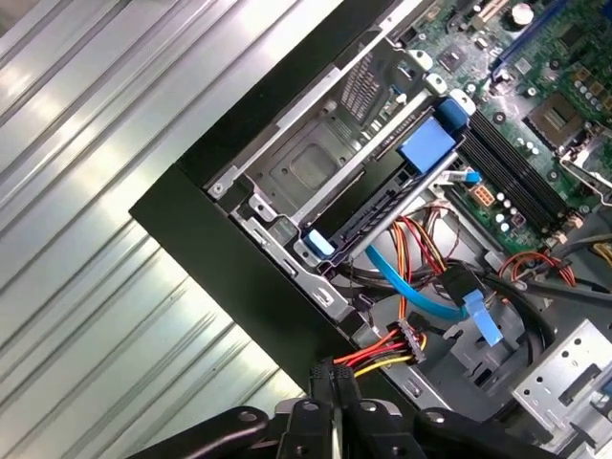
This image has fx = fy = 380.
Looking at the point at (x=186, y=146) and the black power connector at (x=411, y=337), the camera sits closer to the black power connector at (x=411, y=337).
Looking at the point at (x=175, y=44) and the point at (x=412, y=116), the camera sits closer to the point at (x=412, y=116).
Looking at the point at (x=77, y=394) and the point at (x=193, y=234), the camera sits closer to the point at (x=193, y=234).
